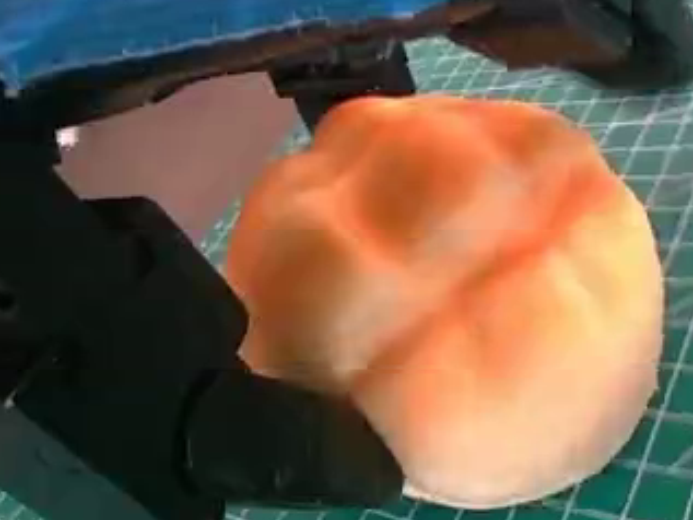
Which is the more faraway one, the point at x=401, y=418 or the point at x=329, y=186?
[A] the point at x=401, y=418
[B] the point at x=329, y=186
B

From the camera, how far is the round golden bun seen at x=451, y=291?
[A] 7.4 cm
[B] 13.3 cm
B

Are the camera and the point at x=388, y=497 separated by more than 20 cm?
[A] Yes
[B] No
B

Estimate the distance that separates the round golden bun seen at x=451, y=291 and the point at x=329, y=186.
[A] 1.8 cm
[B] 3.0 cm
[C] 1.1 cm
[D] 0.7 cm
B

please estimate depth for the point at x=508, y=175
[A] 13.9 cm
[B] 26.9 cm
A

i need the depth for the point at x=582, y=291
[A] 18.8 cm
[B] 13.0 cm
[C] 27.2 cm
B

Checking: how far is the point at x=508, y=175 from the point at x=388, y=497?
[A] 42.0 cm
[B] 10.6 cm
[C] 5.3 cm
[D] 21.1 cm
C

